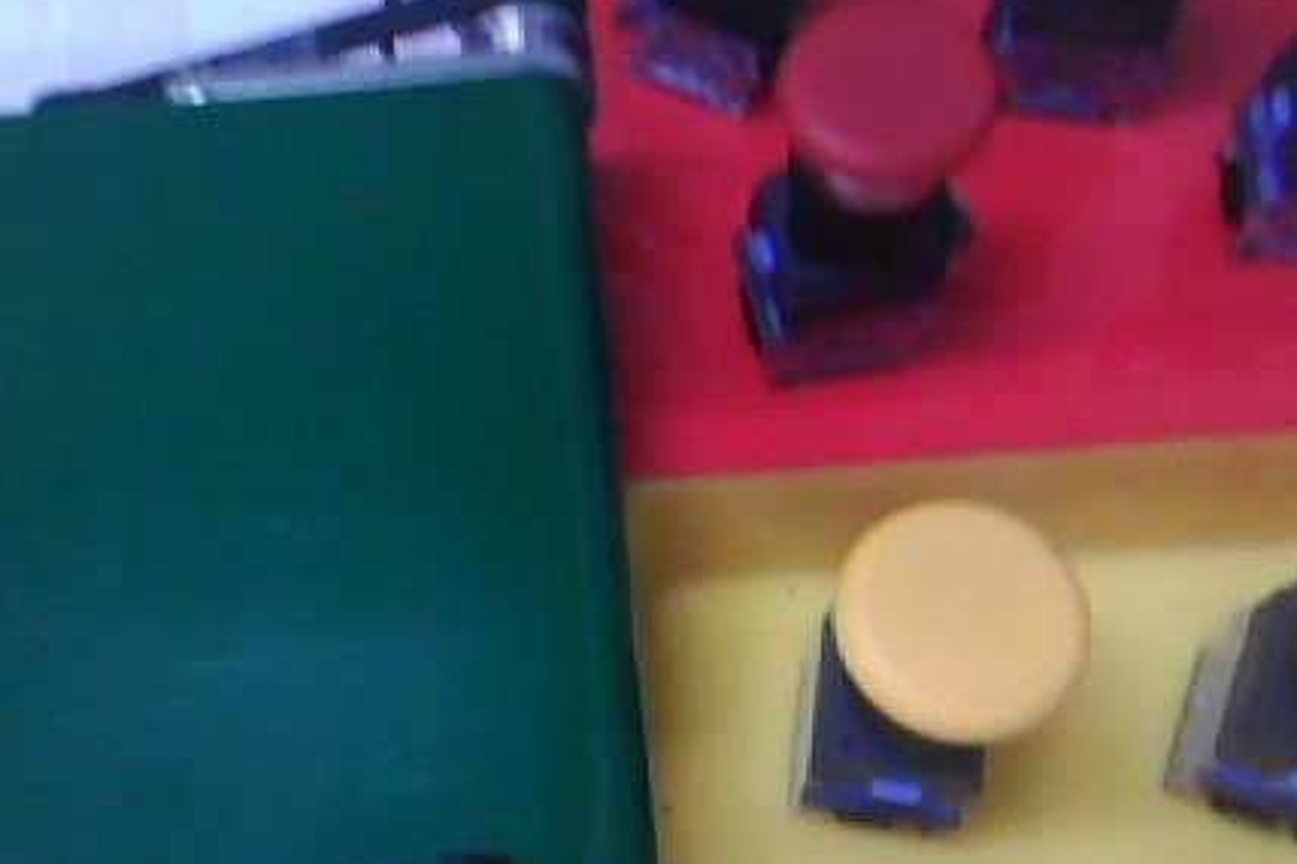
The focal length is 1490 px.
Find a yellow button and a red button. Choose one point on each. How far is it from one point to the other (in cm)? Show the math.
Yellow button: at (959, 604), depth ≈ 23.0 cm
Red button: at (883, 80), depth ≈ 26.2 cm
Difference across the image ≈ 9.1 cm
Depth difference = 26.2 − 23.0 = 3.2 cm
Distance = √(difference across the image² + depth difference²) = √(9.1² + 3.2²) = 9.6 cm
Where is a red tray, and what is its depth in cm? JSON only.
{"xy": [1107, 316], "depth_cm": 32.8}
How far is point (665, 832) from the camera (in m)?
0.298
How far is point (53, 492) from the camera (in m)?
0.257
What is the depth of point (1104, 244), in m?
0.334
